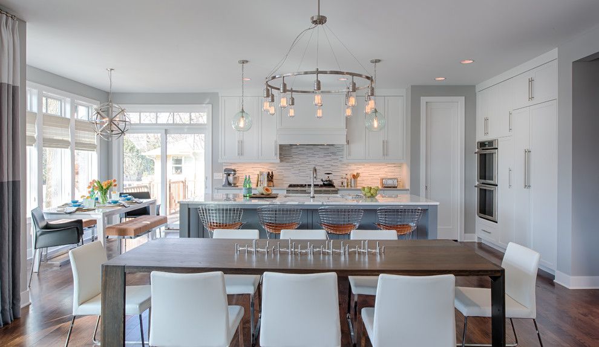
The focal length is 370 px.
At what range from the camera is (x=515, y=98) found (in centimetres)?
503

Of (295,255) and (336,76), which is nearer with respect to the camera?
(295,255)

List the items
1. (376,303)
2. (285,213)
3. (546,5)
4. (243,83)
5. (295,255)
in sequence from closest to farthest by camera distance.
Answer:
(376,303) → (295,255) → (546,5) → (285,213) → (243,83)

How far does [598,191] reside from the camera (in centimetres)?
391

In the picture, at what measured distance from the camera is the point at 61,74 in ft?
18.0

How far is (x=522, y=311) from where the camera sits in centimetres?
222

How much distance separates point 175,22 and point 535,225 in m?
4.72

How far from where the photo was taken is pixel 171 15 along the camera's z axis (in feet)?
10.8

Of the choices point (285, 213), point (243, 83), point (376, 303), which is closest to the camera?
point (376, 303)

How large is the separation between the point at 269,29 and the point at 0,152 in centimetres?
254

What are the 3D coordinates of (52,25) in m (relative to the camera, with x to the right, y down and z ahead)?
(-2.36, -1.42, 3.52)

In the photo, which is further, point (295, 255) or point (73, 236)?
point (73, 236)

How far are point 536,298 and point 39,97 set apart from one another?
21.5ft

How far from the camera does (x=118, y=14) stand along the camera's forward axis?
3.27m

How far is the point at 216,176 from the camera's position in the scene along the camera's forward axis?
267 inches

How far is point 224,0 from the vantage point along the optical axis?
3008 millimetres

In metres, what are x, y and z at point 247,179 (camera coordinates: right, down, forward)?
(-0.71, 0.09, 4.98)

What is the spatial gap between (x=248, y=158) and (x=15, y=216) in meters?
3.83

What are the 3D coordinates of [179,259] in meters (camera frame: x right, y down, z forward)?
(-0.73, 0.52, 2.25)

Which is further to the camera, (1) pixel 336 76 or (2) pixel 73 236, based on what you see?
(1) pixel 336 76

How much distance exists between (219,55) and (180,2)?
146 cm

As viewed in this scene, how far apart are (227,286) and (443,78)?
4.68m

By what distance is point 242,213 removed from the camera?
4.34m
